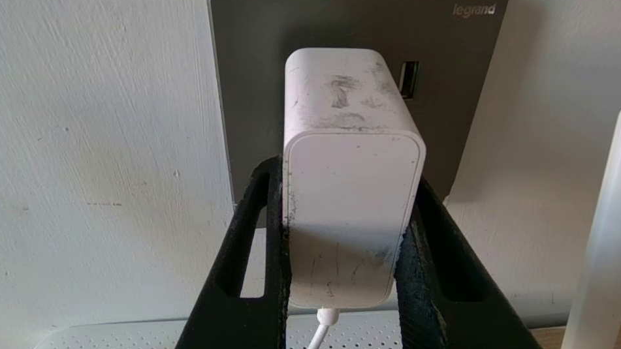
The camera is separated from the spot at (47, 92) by 13.5 cm.
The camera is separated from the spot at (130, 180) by 15.9 cm.
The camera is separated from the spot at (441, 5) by 12.7 cm.
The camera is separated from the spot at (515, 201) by 19.0 cm.
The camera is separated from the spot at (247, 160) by 14.9 cm.
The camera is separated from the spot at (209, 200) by 17.0 cm.
